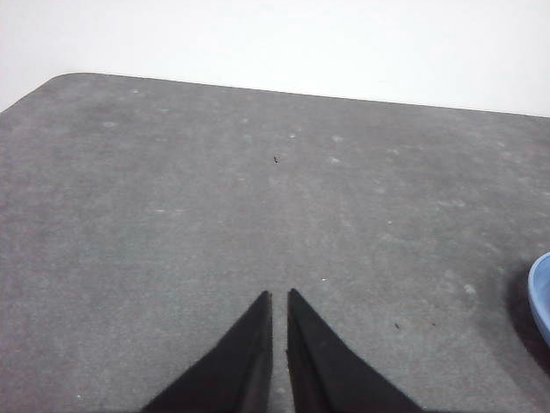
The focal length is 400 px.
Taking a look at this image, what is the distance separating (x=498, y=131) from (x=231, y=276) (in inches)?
22.77

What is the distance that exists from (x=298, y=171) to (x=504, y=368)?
0.929 feet

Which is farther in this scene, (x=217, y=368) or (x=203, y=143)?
(x=203, y=143)

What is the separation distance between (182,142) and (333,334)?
1.433 feet

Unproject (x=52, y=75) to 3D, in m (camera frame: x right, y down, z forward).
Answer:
(-0.375, -0.221, 0.678)

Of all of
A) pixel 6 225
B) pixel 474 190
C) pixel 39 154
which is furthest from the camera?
pixel 474 190

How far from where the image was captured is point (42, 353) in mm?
233

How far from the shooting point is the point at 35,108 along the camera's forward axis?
0.529 m

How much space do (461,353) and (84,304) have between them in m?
0.253

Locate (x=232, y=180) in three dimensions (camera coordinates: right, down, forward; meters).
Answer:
(-0.046, -0.028, 0.429)

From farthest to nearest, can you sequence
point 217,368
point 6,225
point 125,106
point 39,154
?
1. point 125,106
2. point 39,154
3. point 6,225
4. point 217,368

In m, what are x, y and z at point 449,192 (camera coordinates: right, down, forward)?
(0.203, -0.017, 0.462)

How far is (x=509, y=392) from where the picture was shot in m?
0.244

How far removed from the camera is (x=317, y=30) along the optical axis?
664 mm

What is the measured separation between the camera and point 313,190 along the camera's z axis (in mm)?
432

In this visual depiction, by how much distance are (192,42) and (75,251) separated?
0.470 meters

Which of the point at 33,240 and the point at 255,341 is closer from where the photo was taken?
the point at 255,341

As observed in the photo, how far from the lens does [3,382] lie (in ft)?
0.707

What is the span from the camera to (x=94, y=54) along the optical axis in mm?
665

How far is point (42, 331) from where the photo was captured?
0.246 m

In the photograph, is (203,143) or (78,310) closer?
(78,310)

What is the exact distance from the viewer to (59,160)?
423 millimetres

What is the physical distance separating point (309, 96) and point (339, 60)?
79mm
